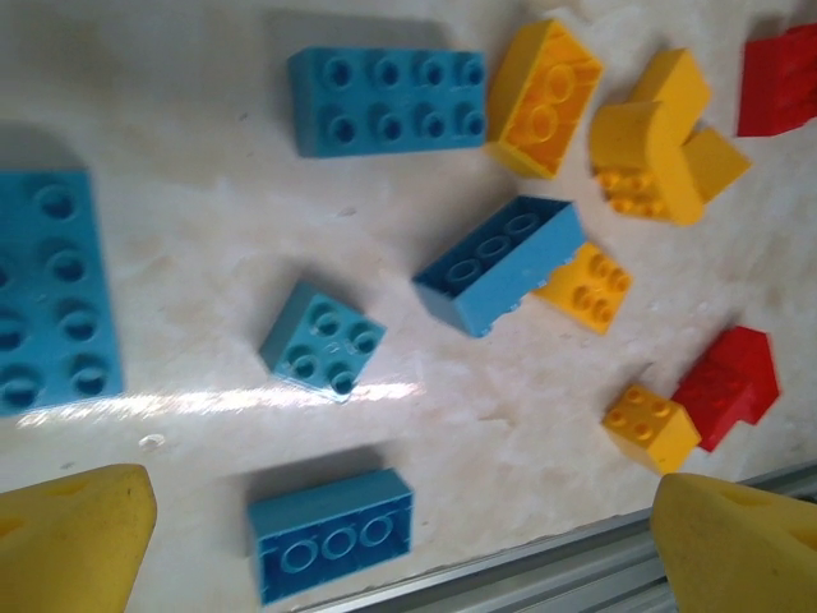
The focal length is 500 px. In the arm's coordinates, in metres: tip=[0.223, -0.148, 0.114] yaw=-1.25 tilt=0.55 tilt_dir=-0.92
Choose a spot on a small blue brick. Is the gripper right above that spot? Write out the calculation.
Small blue brick: at (319, 535)
Where the gripper would land: (270, 347)
Offset right in the image ≈ 0.012 m
Offset up in the image ≈ -0.078 m
Image right, in the arm's axes = (cos(yaw), sin(yaw)) = (cos(-1.25), sin(-1.25)) = (0.315, -0.949)
Image up, in the arm's axes = (-sin(yaw), cos(yaw)) = (0.949, 0.315)
Move = offset right × image right + offset up × image up = 0.012 × (0.315, -0.949) + (-0.078) × (0.949, 0.315) = (-0.070, -0.036) m
New position = tip + move = (0.223, -0.148) + (-0.070, -0.036) = (0.153, -0.184) m
Distance to move = √((-0.070)² + (-0.036)²) = 0.079 m
Lined up (within 0.02 m)? 0.079 ≥ 0.02, so no
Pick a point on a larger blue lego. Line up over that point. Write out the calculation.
Larger blue lego: at (58, 337)
Where the gripper would land: (270, 347)
Offset right in the image ≈ -0.059 m
Offset up in the image ≈ 0.014 m
Image right, in the arm's axes = (cos(yaw), sin(yaw)) = (cos(-1.25), sin(-1.25)) = (0.315, -0.949)
Image up, in the arm's axes = (-sin(yaw), cos(yaw)) = (0.949, 0.315)
Move = offset right × image right + offset up × image up = -0.059 × (0.315, -0.949) + 0.014 × (0.949, 0.315) = (-0.005, 0.060) m
New position = tip + move = (0.223, -0.148) + (-0.005, 0.060) = (0.218, -0.088) m
Distance to move = √((-0.005)² + 0.060²) = 0.060 m
Already lined up (within 0.02 m)? 0.060 ≥ 0.02, so no
